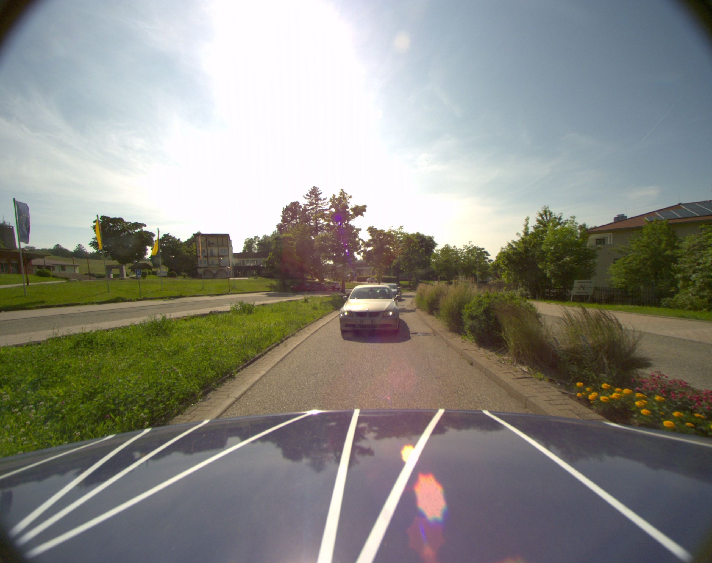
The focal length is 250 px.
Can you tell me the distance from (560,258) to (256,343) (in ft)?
56.8

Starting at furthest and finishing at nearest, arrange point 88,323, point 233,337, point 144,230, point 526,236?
point 144,230 → point 526,236 → point 88,323 → point 233,337

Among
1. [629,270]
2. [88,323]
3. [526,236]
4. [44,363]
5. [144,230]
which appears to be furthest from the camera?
[144,230]

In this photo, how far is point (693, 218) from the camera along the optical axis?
84.9 ft

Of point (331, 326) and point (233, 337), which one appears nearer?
point (233, 337)

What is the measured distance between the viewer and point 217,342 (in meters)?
5.76

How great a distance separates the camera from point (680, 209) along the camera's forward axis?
30.1m

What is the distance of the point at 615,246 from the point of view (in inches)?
1155

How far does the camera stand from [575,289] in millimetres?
12891

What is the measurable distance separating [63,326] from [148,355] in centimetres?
1067

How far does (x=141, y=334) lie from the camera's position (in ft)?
17.7

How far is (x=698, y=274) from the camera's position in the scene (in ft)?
29.1

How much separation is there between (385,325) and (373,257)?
91.1 ft

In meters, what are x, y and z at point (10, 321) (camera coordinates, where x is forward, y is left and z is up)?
(12.25, 17.02, -1.84)

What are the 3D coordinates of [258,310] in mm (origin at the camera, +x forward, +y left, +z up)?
(11319, 4460, -1169)

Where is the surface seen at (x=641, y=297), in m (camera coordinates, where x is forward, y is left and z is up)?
(12.25, -13.91, -0.63)

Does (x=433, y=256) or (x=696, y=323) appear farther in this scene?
(x=433, y=256)

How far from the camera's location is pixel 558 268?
14482mm

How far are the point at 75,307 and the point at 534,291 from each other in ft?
106

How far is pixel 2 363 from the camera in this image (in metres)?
3.80

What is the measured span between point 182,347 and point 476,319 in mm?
6359

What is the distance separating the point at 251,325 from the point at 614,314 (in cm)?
1375

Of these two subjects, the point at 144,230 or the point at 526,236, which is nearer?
the point at 526,236
